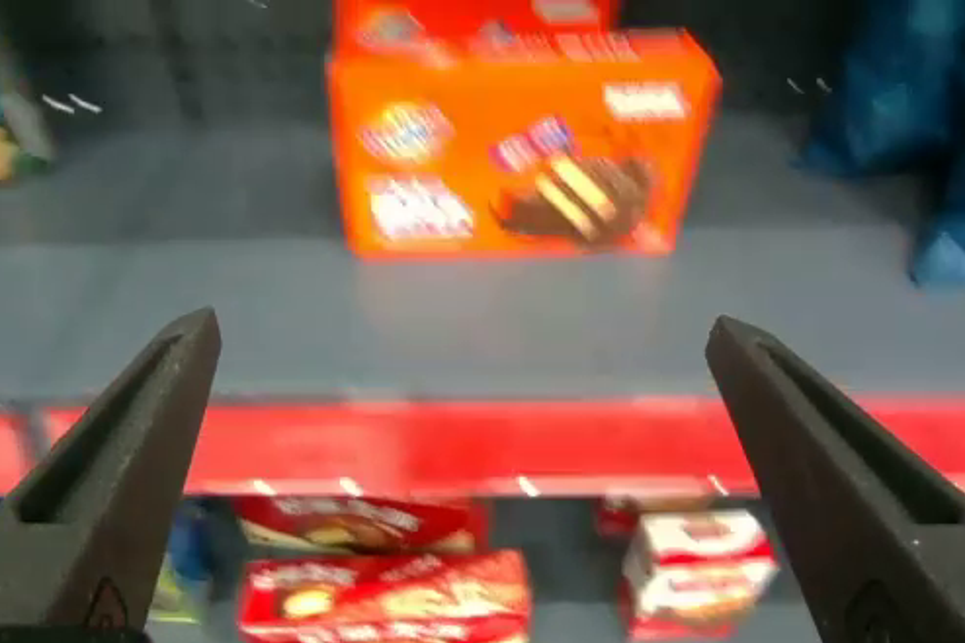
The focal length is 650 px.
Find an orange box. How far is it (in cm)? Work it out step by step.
Position in the image: (518, 143)
Endpoints: (335, 145), (702, 141)
Size in pixels = √((702 - 335)² + (145 - 141)²) = 367 px
Physical size ≈ 18.2 cm
Depth = focal length · physical size / size in pixels = 650 · 18.2 / 367 = 32.2 cm
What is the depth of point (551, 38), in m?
0.409
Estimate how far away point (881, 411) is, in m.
0.272
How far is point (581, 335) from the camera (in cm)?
31.0
